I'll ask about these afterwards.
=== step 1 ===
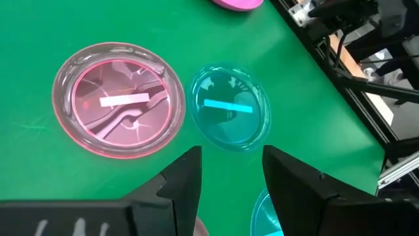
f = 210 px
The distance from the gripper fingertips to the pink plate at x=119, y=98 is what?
Something like 21.6 cm.
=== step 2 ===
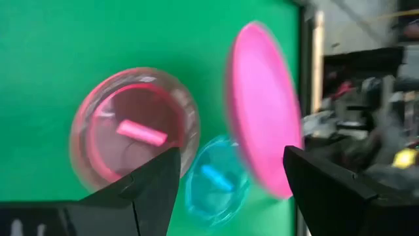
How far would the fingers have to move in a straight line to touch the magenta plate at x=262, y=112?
My estimate: 16.0 cm.
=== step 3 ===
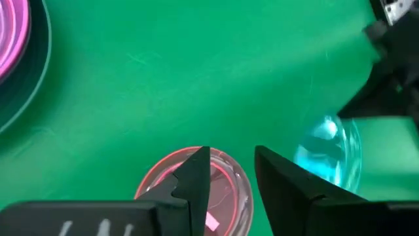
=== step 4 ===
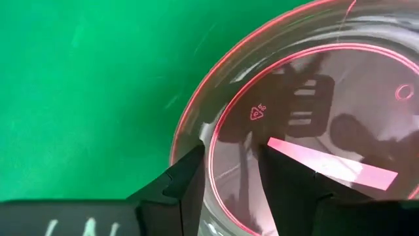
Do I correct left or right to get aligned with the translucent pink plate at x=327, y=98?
Right, no doubt.
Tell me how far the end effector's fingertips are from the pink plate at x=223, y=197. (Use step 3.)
The gap is 19.7 cm.
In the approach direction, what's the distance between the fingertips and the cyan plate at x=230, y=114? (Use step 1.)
Roughly 23.7 cm.
